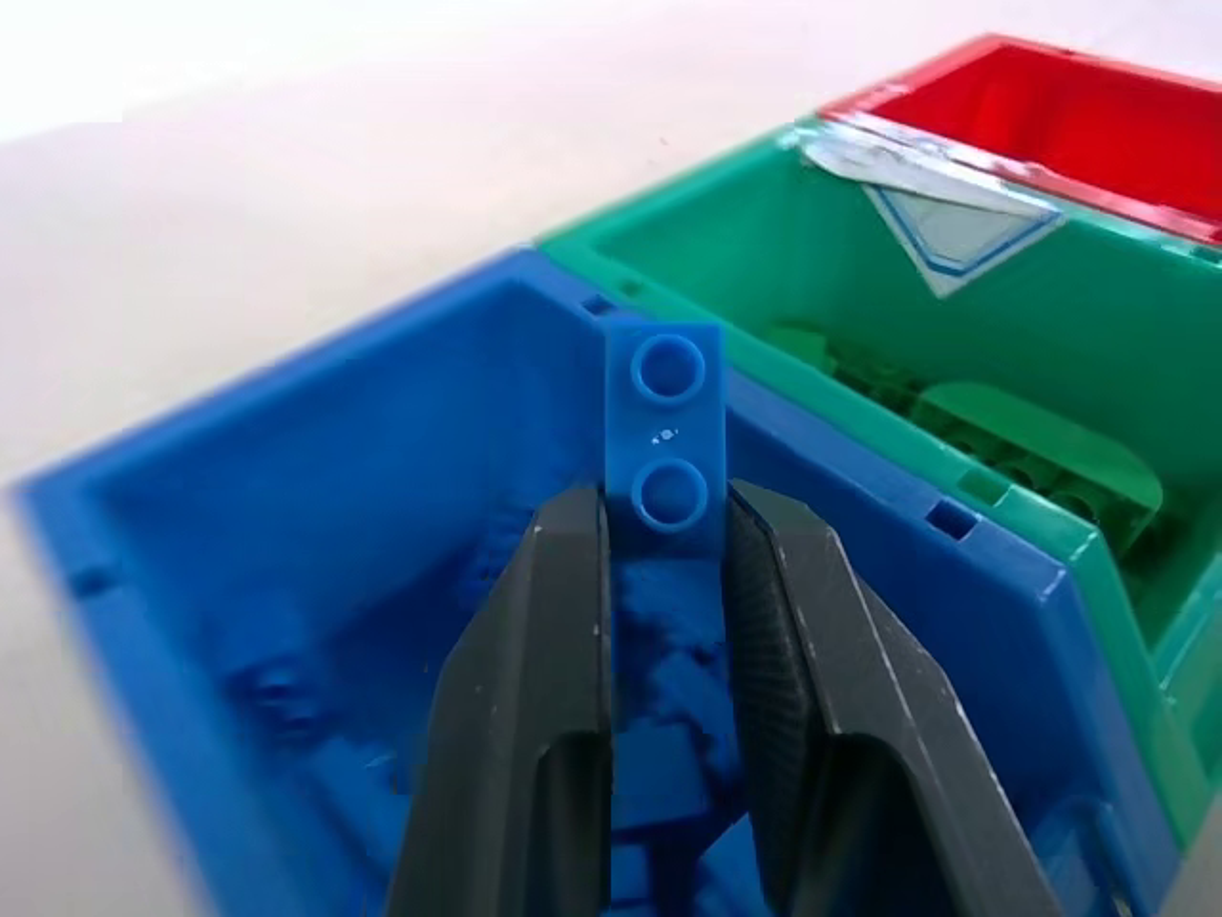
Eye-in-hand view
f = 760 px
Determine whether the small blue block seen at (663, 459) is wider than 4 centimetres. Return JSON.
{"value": false}
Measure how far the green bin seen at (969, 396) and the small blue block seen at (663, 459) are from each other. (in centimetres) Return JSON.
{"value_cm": 16.2}
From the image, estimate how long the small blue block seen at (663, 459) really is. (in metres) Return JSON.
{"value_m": 0.028}
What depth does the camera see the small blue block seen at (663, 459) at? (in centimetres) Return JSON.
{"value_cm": 9.0}
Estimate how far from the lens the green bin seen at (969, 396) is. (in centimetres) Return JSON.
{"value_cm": 21.8}
